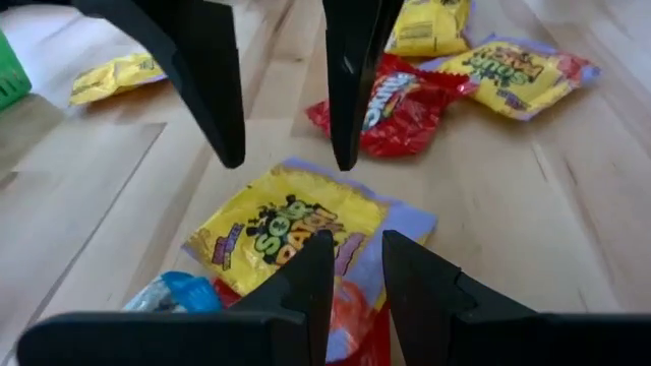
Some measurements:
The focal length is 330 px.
To hide the part of the green basket at pixel (x=16, y=80), which half of the photo should you cover, the right or left? left
If the right half of the photo were blacked out, could you still see the part of the green basket at pixel (x=16, y=80)? yes
